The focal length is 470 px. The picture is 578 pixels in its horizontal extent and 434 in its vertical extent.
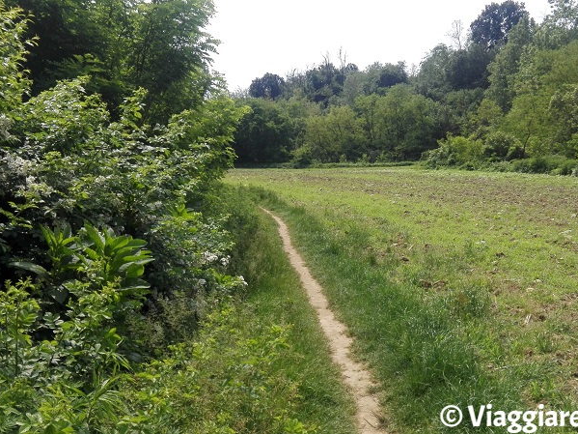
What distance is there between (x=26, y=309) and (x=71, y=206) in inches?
71.5

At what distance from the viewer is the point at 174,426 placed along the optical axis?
379 cm

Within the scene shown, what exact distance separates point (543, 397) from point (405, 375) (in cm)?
154

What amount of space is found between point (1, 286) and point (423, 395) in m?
4.66

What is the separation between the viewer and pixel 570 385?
5.08 metres

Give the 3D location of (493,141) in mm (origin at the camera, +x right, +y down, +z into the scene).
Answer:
(22521, -8283, 49893)

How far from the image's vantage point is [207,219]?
10022 millimetres

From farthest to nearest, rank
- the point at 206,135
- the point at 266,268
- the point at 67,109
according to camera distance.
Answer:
the point at 206,135
the point at 266,268
the point at 67,109

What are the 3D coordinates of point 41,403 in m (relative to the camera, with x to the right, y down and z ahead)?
(-1.59, 1.20, 3.13)

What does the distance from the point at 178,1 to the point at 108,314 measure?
952 cm

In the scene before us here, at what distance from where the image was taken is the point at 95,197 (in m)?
5.66

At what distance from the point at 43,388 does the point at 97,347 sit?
543 millimetres

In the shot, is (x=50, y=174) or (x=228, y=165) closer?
(x=50, y=174)

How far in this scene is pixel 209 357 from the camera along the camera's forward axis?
4459 millimetres

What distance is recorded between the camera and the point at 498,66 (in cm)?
7573

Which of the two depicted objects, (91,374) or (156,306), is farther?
(156,306)

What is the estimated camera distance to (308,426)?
4716 mm

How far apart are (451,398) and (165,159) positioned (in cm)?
525

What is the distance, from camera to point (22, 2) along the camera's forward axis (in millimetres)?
9664

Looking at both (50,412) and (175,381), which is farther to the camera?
(175,381)

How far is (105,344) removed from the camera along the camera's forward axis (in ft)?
13.9

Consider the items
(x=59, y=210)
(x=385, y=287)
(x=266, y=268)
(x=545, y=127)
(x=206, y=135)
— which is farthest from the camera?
(x=545, y=127)

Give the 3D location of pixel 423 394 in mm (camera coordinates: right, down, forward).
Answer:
(1560, 2062, 5320)
